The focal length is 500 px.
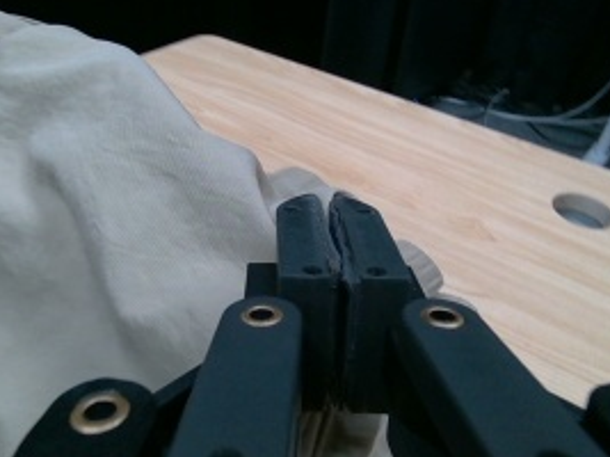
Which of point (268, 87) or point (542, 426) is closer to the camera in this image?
point (542, 426)

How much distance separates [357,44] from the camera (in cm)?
159.6

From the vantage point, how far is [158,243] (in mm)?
110

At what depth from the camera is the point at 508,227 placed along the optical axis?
410mm

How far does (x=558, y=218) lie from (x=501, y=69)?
1.846 metres

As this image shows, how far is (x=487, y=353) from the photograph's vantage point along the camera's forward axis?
0.065 meters

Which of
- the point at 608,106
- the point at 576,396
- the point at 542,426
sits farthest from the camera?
the point at 608,106

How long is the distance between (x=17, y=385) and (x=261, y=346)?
9.7cm

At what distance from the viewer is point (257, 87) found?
1.939 ft

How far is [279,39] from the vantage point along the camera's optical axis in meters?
1.701

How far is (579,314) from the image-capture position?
34.2 cm

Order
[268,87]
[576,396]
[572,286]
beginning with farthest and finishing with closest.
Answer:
[268,87], [572,286], [576,396]

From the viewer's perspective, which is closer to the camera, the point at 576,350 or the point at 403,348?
the point at 403,348

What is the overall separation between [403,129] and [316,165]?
124 millimetres

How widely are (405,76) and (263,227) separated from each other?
1717 mm

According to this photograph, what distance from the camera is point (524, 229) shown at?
1.344ft

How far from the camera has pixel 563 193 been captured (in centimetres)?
45.3

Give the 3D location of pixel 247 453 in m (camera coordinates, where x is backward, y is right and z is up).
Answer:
(-0.049, -0.006, -0.022)

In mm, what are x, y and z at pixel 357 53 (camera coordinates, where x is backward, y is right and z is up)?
(-1614, 169, 568)

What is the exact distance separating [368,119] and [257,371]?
508mm

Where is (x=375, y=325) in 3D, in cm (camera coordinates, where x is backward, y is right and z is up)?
(-7.8, 1.1, -1.5)

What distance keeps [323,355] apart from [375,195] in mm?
365
